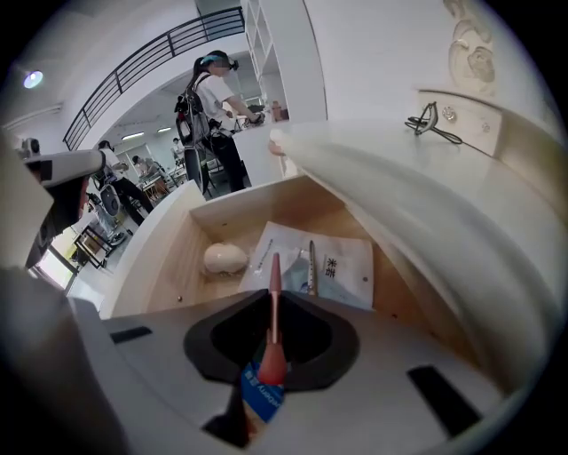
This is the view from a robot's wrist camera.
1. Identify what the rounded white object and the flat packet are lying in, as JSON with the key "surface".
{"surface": "open wooden drawer"}
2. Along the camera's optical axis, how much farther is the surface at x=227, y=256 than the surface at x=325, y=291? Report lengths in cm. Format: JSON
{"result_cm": 3.4}
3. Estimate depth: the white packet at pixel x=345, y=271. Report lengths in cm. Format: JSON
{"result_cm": 14.3}
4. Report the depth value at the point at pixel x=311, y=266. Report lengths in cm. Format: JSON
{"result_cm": 15.4}
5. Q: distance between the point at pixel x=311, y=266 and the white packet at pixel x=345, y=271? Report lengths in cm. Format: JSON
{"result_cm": 4.1}
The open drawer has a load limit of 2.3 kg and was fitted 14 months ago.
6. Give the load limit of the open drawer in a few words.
2.3 kg
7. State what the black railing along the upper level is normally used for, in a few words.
Stopping people from falling
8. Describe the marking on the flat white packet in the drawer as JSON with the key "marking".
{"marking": "printed dark Chinese characters"}
